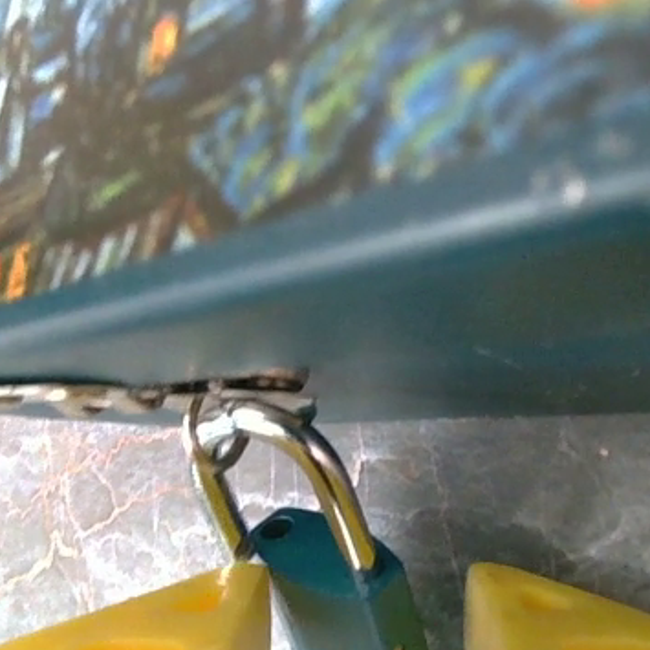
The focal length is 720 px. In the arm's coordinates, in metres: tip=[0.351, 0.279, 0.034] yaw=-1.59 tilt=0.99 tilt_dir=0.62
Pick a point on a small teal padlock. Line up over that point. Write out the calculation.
Small teal padlock: pixel (343, 597)
Going straight down, the gripper lands at: (370, 596)
Offset right in the image ≈ 0.005 m, ignoring height (the point only appears left of the landing spot because of the viewpoint)
Offset up in the image ≈ 0.001 m
Image right, in the arm's axes = (cos(yaw), sin(yaw)) = (cos(-1.59), sin(-1.59)) = (-0.019, -1.000)
Image up, in the arm's axes = (-sin(yaw), cos(yaw)) = (1.000, -0.019)
Move = offset right × image right + offset up × image up = 0.005 × (-0.019, -1.000) + 0.001 × (1.000, -0.019) = (0.001, -0.005) m
Target = tip + move = (0.351, 0.279) + (0.001, -0.005) = (0.352, 0.274) m
Length of the move = √(0.001² + (-0.005)²) = 0.005 m
Lined up to begin with (within 0.02 m)? 0.005 < 0.02, so yes
